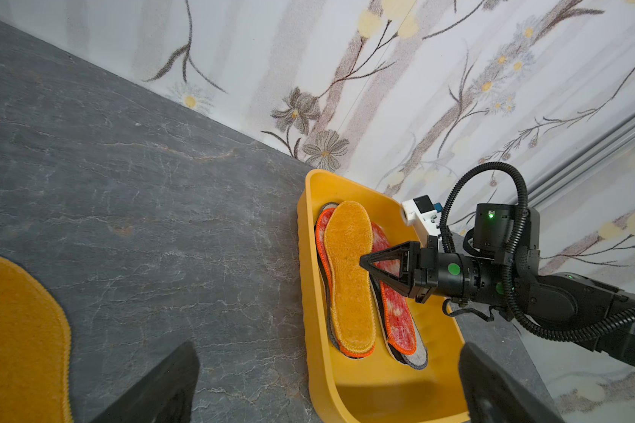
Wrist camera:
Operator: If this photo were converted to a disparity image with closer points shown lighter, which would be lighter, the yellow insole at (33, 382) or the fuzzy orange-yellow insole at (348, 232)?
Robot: The yellow insole.
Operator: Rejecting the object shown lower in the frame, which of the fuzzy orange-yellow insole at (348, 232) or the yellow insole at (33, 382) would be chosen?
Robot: The fuzzy orange-yellow insole.
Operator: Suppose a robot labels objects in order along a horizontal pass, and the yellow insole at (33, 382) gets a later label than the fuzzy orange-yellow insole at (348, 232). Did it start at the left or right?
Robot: Right.
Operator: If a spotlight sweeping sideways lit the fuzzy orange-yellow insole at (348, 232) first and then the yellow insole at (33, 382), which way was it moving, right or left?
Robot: Left.
